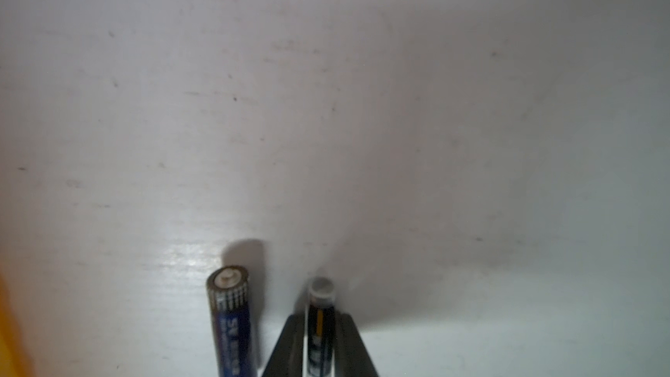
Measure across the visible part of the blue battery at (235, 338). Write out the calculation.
Real span ≈ 1.1 cm
Endpoints: (214, 340), (251, 337)
Span in the image = √((251 - 214)² + (340 - 337)²) = 37 px
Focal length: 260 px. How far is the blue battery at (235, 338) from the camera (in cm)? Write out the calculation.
Distance from the camera = focal length × real span / span in the image = 260 × 1.1 / 37 = 7.7 cm
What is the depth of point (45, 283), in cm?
8.6
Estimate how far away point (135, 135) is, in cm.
7.3
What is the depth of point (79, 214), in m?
0.080
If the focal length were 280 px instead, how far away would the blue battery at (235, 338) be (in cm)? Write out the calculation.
Distance from the camera = focal length × real span / span in the image = 280 × 1.1 / 37 = 8.3 cm
